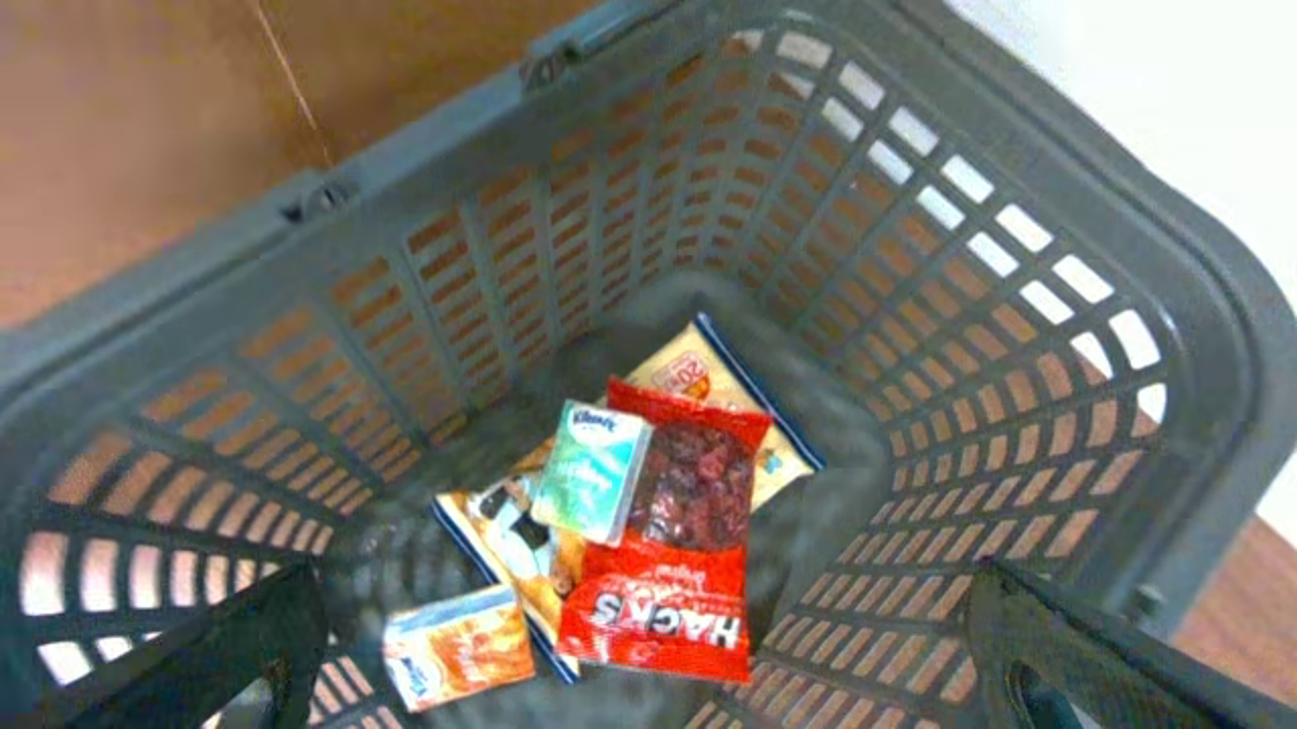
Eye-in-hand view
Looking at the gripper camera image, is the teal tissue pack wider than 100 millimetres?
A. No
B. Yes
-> A
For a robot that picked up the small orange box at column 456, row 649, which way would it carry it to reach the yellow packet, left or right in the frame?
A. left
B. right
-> B
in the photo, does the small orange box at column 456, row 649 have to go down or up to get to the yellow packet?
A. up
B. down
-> A
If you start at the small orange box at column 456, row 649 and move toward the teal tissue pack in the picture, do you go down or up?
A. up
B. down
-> A
